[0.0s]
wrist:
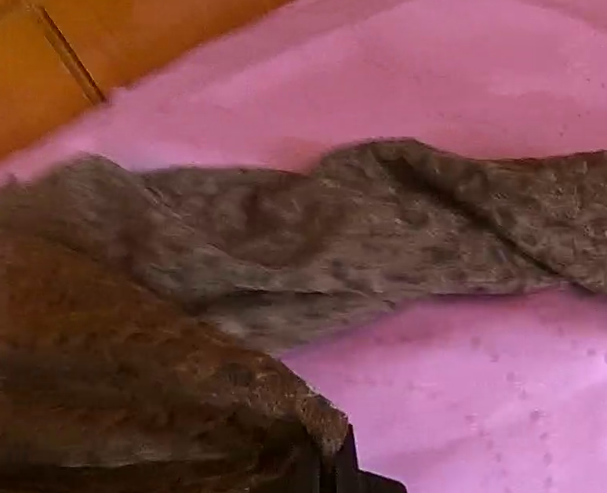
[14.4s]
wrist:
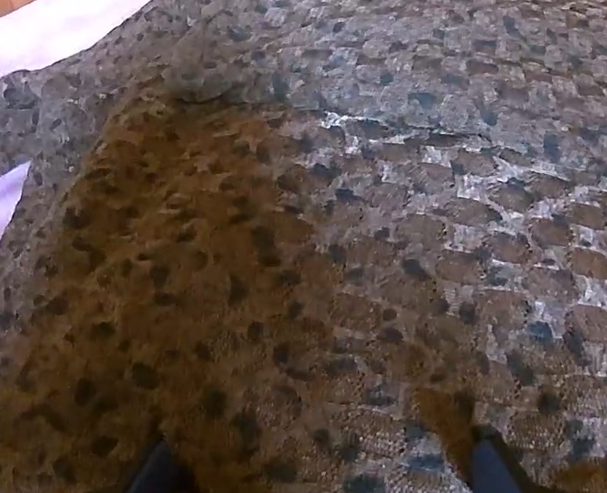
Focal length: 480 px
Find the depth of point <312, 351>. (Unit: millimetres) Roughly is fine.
122 mm

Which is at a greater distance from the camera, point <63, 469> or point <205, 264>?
point <205, 264>

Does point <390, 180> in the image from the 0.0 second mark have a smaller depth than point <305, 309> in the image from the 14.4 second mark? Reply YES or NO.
NO

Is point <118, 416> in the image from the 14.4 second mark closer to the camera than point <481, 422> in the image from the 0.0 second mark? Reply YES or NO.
YES

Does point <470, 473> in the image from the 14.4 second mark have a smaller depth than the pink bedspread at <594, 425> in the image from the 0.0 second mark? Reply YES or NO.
YES

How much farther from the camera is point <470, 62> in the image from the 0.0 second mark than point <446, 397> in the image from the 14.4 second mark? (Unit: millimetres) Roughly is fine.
154 mm

